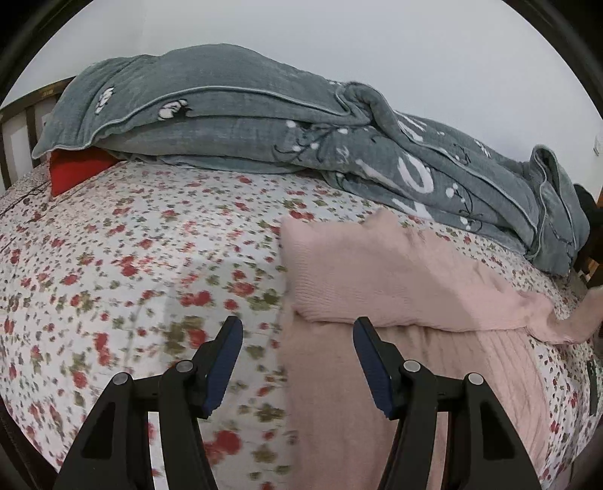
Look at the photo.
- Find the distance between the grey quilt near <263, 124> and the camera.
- About 38.2 centimetres
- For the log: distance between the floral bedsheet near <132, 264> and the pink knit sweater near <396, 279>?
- About 32.0 centimetres
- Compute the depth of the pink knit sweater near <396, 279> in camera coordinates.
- About 26.0 centimetres
